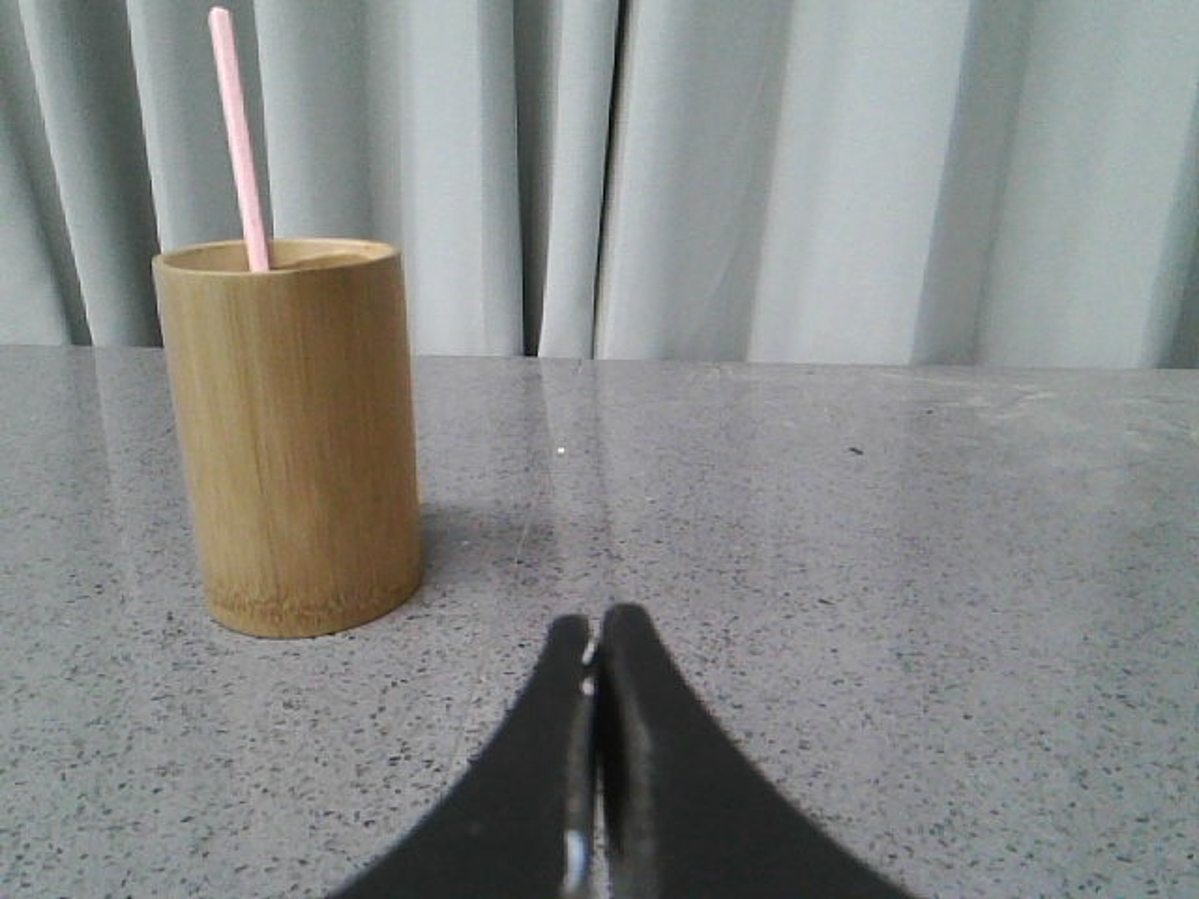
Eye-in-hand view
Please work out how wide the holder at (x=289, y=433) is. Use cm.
Approximately 7.7cm
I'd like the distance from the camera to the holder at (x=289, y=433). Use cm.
Approximately 29.8cm
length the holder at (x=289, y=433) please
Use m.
Approximately 0.149m
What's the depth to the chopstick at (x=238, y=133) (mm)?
Approximately 342mm
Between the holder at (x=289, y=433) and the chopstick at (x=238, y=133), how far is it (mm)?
Approximately 123mm
